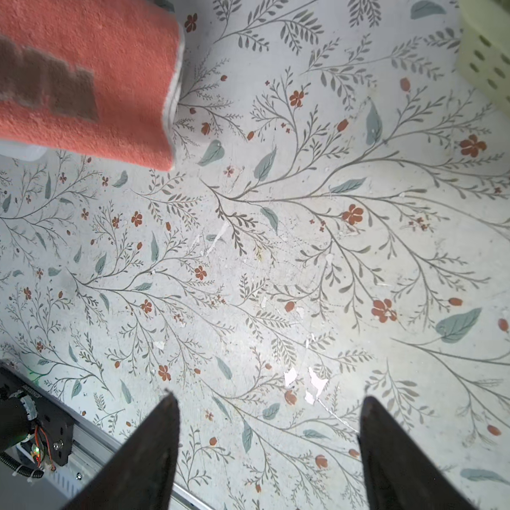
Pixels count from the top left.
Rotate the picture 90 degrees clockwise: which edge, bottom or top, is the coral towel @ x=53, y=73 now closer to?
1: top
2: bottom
1
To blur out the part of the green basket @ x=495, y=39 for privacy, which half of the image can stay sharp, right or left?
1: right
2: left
2
